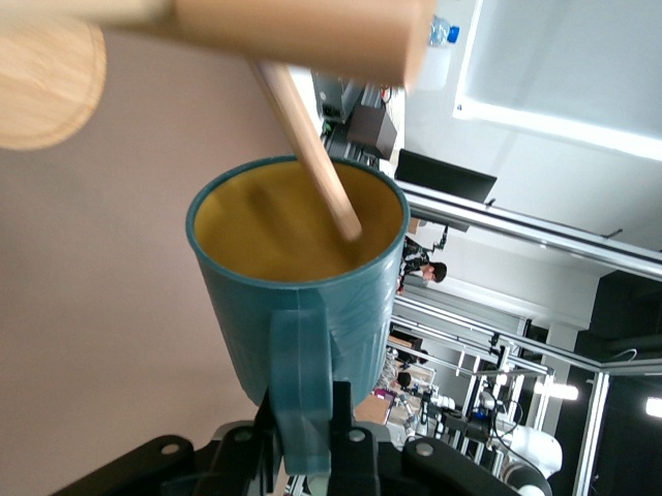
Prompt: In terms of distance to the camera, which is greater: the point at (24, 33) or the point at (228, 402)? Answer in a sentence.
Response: When the point at (24, 33) and the point at (228, 402) are compared by camera distance, the farther is the point at (228, 402).

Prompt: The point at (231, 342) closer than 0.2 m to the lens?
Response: Yes.

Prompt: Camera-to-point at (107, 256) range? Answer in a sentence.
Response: The distance between the lens and the point at (107, 256) is 0.402 m.

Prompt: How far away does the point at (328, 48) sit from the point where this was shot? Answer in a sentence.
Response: The range from the camera to the point at (328, 48) is 0.090 m.

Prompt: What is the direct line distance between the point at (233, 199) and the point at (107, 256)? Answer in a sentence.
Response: The real-world distance between the point at (233, 199) and the point at (107, 256) is approximately 0.298 m.

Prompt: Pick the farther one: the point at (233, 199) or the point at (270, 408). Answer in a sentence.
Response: For the point at (233, 199) versus the point at (270, 408), the deeper object is the point at (233, 199).

